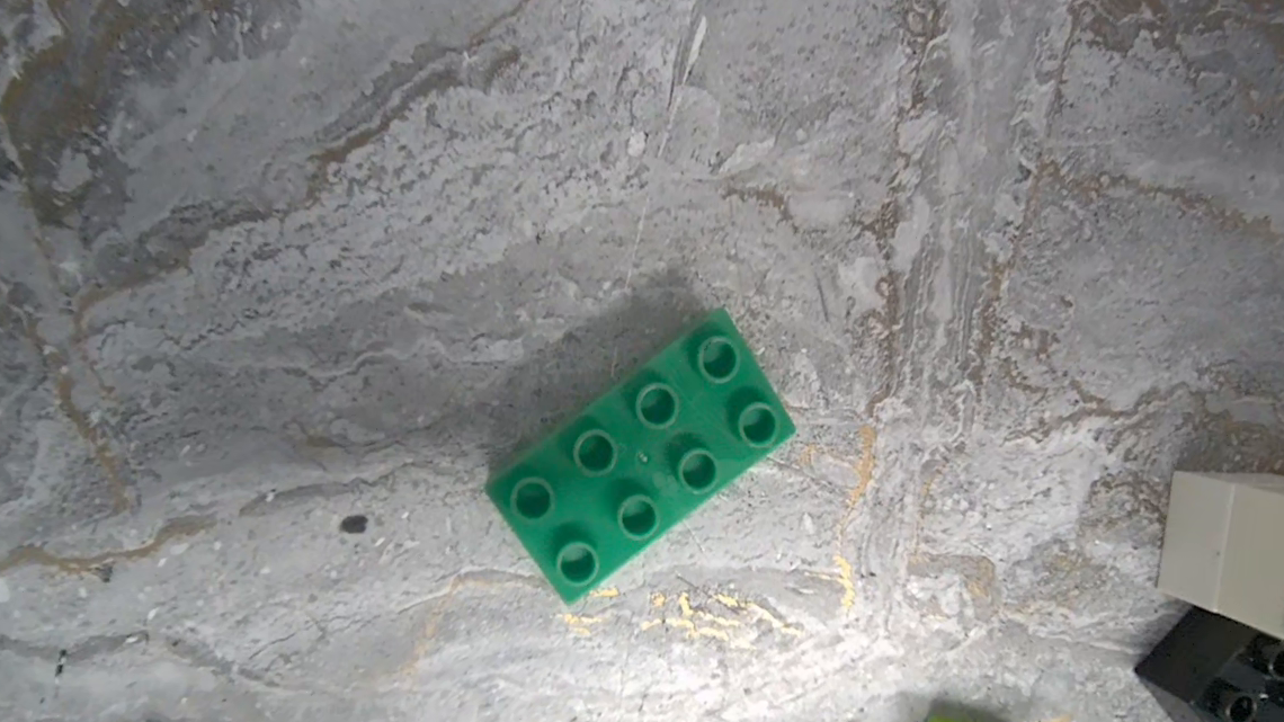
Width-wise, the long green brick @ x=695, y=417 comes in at 3.1 centimetres.
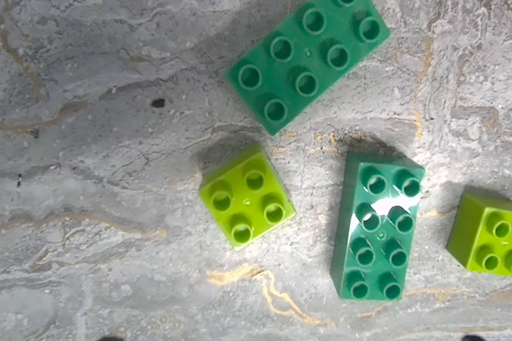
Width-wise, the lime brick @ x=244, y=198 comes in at 3.0 centimetres.
